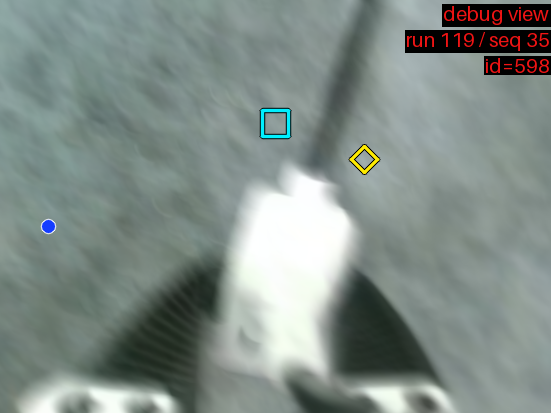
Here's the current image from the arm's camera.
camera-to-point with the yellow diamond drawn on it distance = 12.7 centimeters
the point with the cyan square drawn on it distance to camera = 12.6 centimeters
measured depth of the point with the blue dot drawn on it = 13.6 centimeters
